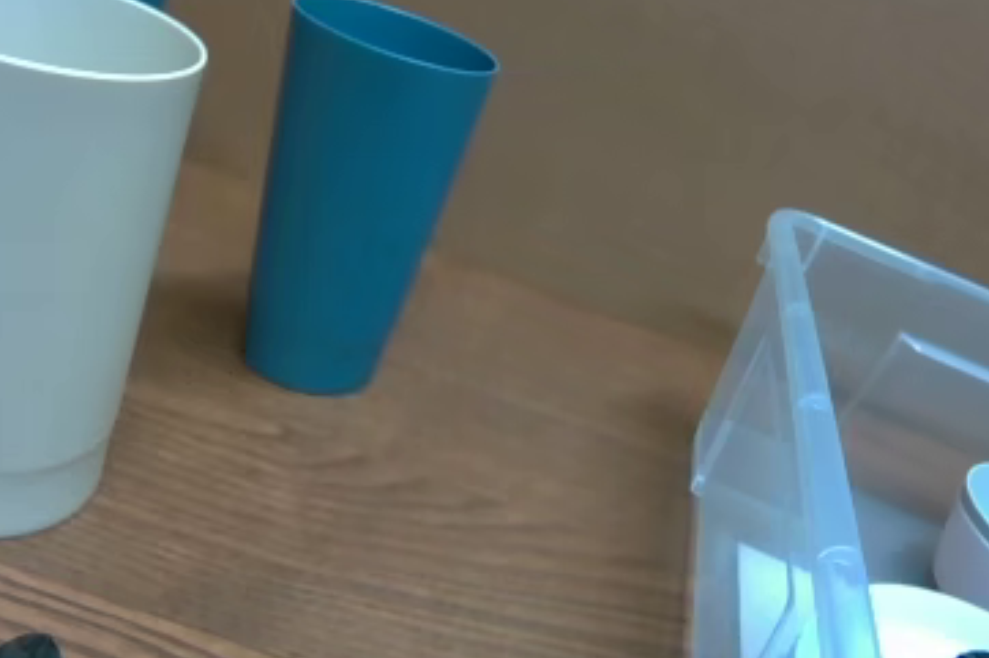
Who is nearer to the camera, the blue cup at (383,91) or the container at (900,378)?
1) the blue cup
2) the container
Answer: 1
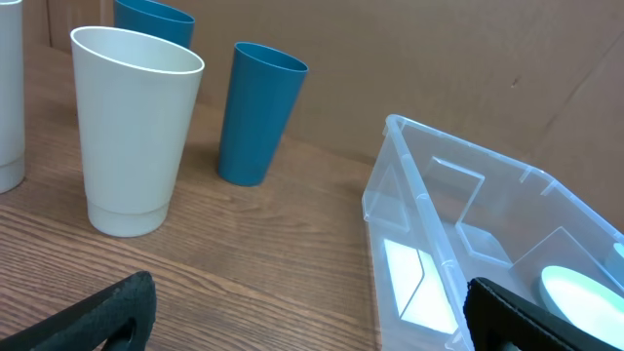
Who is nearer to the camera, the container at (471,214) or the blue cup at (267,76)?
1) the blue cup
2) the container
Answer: 1
